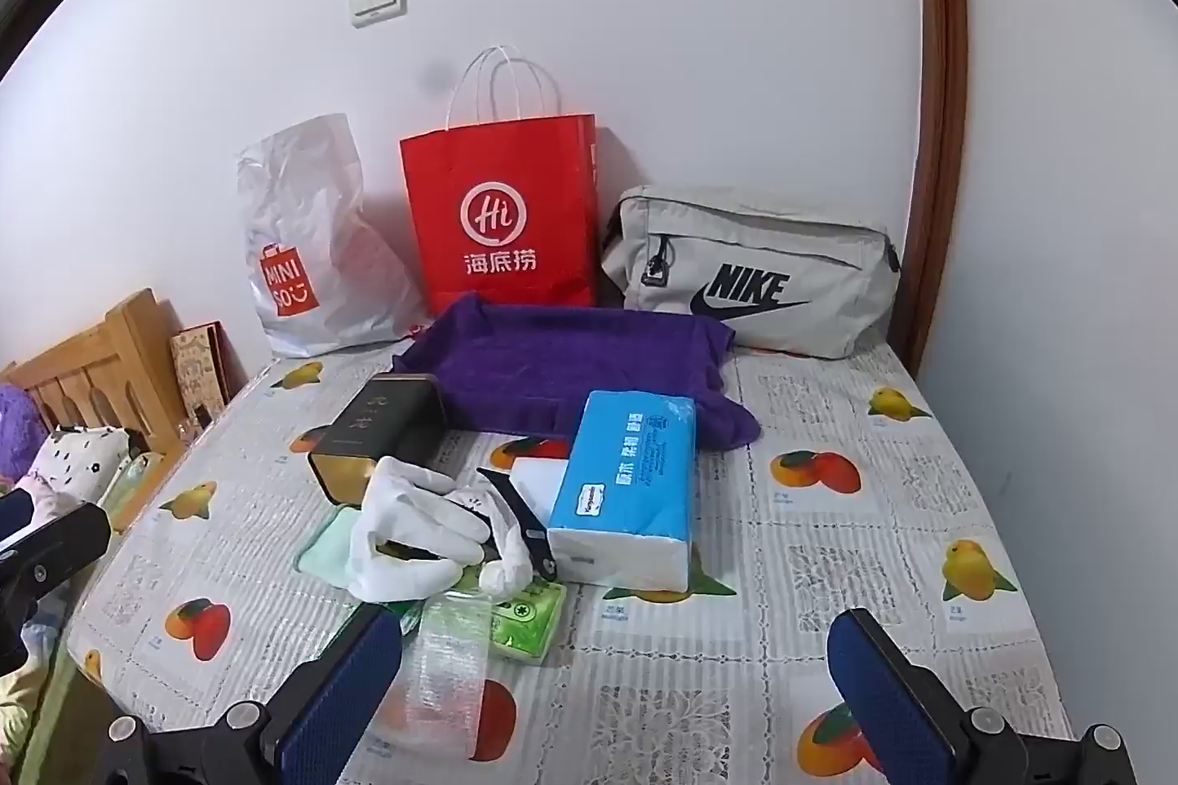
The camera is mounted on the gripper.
Query: From the viewpoint of someone looking out from the camera, is the white plastic bag at pixel (x=330, y=287) on their left or right?
Result: Left
Query: Would you advise leaving a bigger empty area for the grey Nike bag at pixel (x=798, y=280) than for the tissue pack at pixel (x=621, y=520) on a desk?
Result: Yes
Query: Viewed in portrait after an anticlockwise quarter-turn, does the white plastic bag at pixel (x=330, y=287) lie toward the top or bottom?
Result: Bottom
